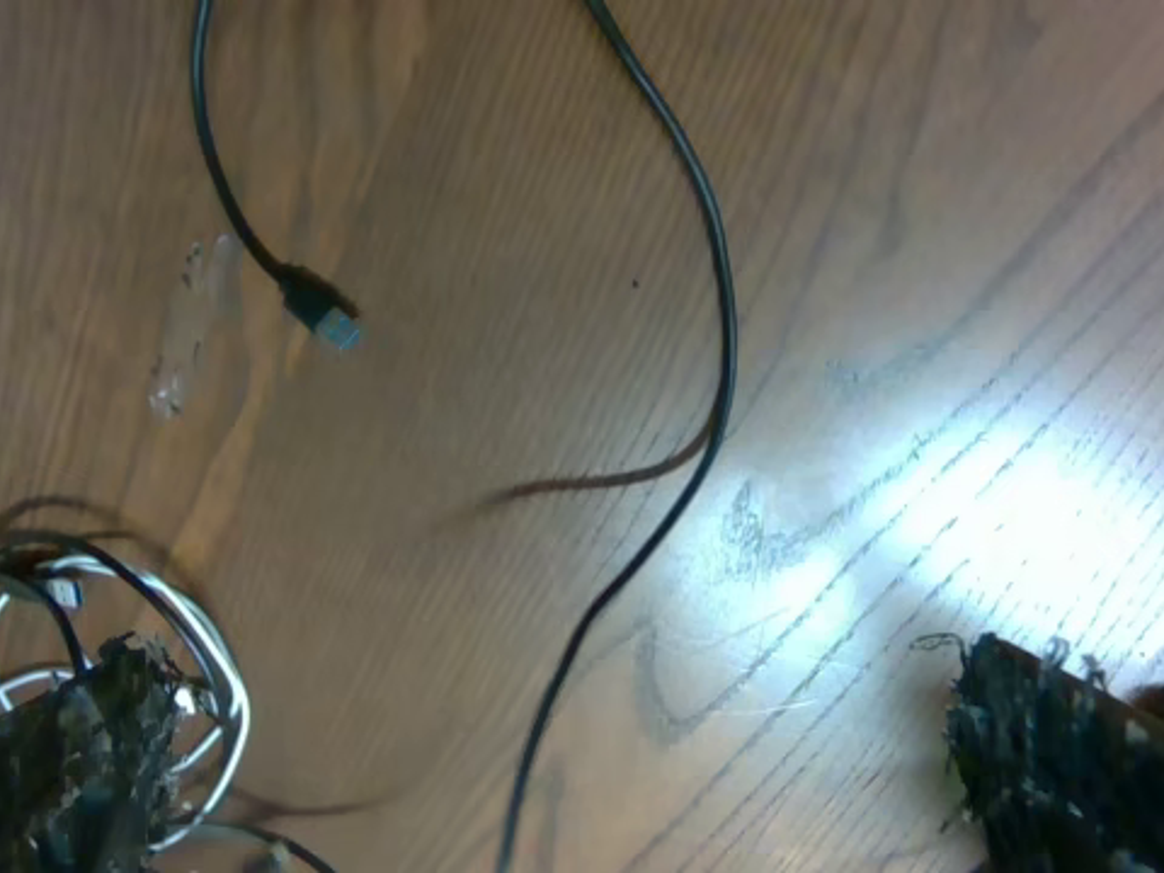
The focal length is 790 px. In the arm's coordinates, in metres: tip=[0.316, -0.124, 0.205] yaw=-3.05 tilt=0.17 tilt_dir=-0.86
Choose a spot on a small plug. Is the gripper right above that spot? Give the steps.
Small plug: pixel (318, 304)
Going straight down, the gripper lands at: (607, 367)
Offset right in the picture ≈ -0.111 m
Offset up in the picture ≈ 0.022 m
Picture right, in the arm's axes = (cos(yaw), sin(yaw)) = (cos(-3.05), sin(-3.05)) = (-0.996, -0.091)
Picture up, in the arm's axes = (-sin(yaw), cos(yaw)) = (0.091, -0.996)
Move = offset right · picture right + offset up · picture up = -0.111 · (-0.996, -0.091) + 0.022 · (0.091, -0.996) = (0.113, -0.012) m
Goal = tip + move = (0.316, -0.124) + (0.113, -0.012) = (0.429, -0.136) m
Length of the move = √(0.113² + (-0.012)²) = 0.114 m
Lined up (within 0.02 m)? 0.114 ≥ 0.02, so no
